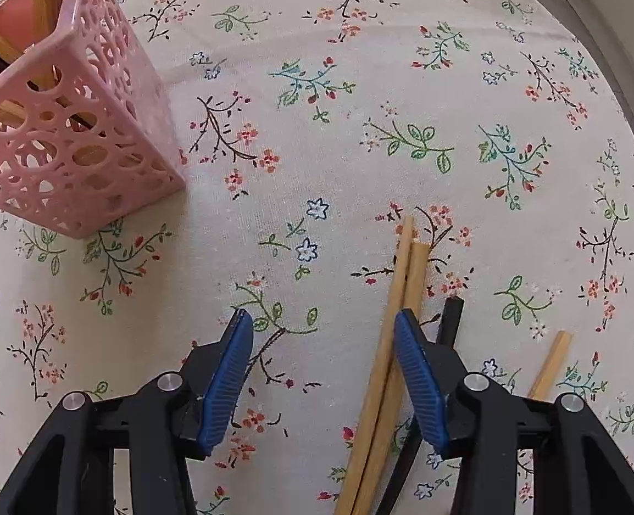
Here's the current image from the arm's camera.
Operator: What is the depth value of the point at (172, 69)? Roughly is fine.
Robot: Roughly 6 inches from the viewpoint.
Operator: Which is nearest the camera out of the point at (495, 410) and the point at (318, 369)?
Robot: The point at (495, 410), I think.
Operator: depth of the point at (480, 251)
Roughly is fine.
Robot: 6 inches.
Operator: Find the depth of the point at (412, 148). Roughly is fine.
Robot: Close to 6 inches.
